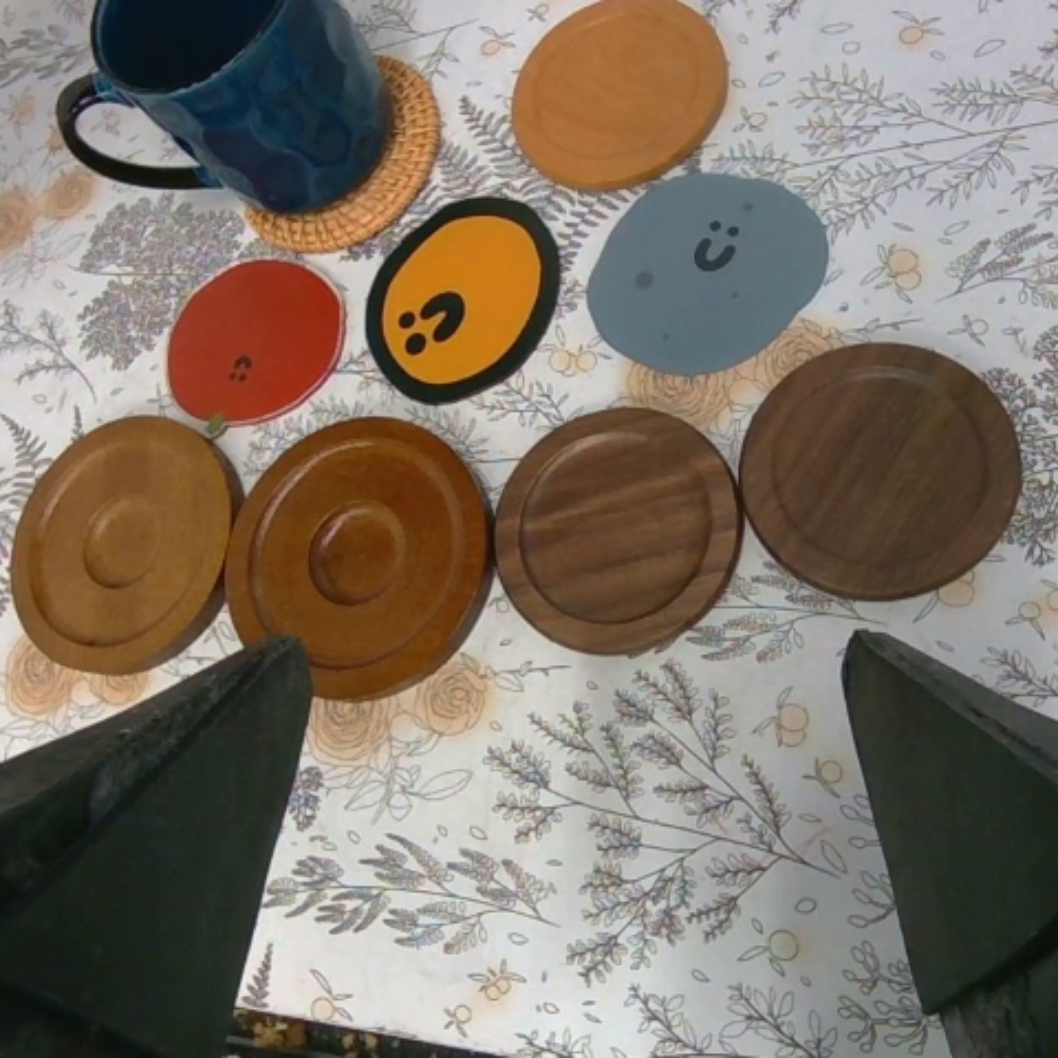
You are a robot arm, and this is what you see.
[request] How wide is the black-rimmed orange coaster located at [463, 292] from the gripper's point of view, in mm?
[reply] About 88 mm, judging by the image.
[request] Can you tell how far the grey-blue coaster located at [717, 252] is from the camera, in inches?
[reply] The camera is 14.2 in from the grey-blue coaster located at [717, 252].
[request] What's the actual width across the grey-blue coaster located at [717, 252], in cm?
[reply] Around 8.6 cm, I'd say.
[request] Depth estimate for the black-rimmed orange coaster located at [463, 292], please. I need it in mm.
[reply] Approximately 385 mm.
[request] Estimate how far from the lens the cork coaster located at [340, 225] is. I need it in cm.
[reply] It's about 41.0 cm away.
